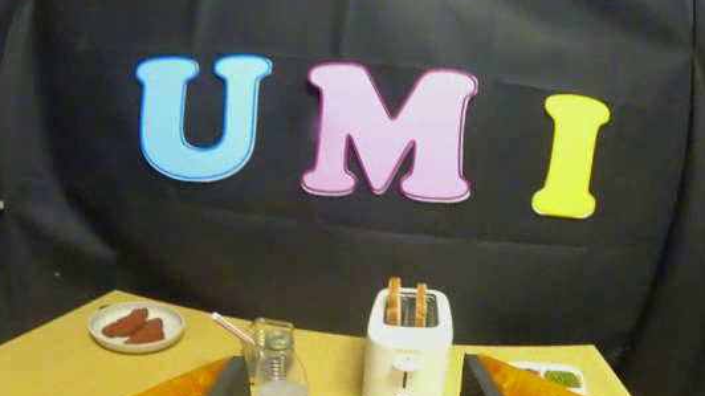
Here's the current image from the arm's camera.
**In the actual world, the surface at (161, 309) is how far from the plate @ (137, 327)? Use a full sentence.**
As the crow flies, the surface at (161, 309) to the plate @ (137, 327) is 107 mm.

**What's farther from the viewpoint: the toaster @ (407, 352) or the surface at (399, 139)? Use a full sentence.**
In terms of distance to the camera, between the toaster @ (407, 352) and the surface at (399, 139) the larger belongs to the surface at (399, 139).

**The surface at (66, 58) — depth? Use a full sentence.**
Along the camera's viewing axis, the surface at (66, 58) is 909 mm out.

**Please report the distance between the lens and the table @ (58, 382). Use a full sentence.**
The photo places the table @ (58, 382) at a depth of 540 mm.

